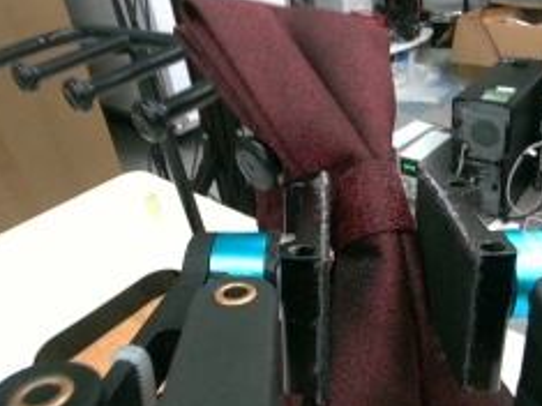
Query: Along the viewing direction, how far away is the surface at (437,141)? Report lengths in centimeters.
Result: 156.2
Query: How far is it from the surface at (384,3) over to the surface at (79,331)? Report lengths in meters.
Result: 3.094
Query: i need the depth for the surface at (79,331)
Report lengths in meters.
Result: 0.314
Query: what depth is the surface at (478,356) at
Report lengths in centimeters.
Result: 7.8
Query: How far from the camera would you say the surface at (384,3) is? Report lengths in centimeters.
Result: 300.1
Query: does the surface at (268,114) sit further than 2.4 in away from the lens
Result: Yes.
